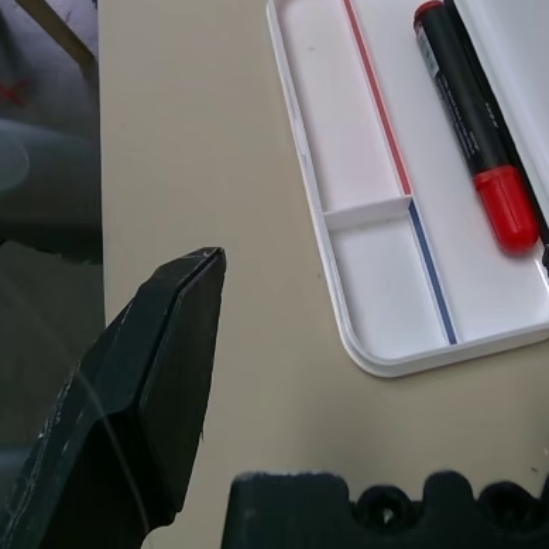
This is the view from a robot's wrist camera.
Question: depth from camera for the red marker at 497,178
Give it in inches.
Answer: Approximately 8.7 inches

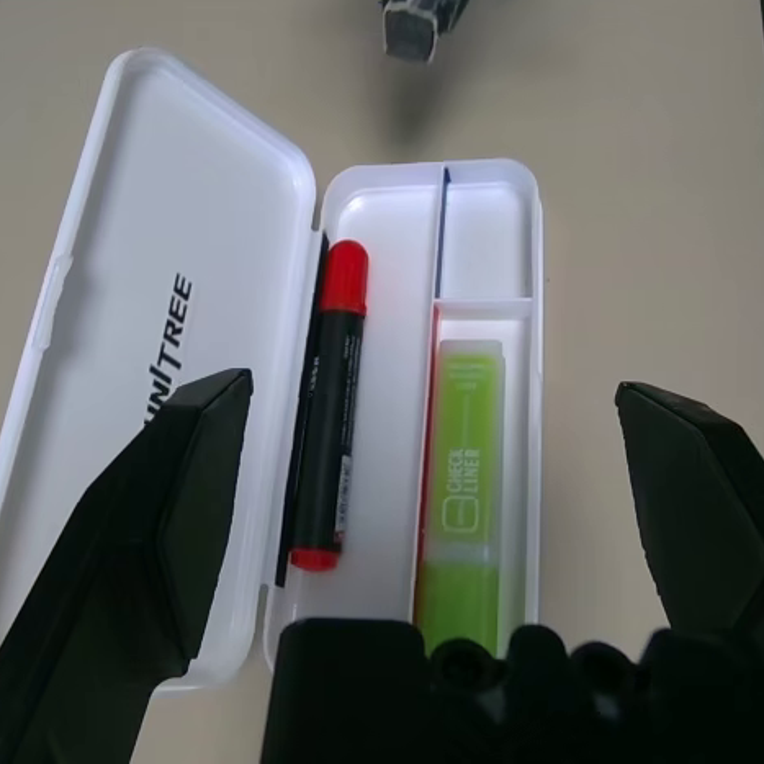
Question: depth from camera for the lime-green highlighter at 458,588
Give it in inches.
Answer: Approximately 8.0 inches

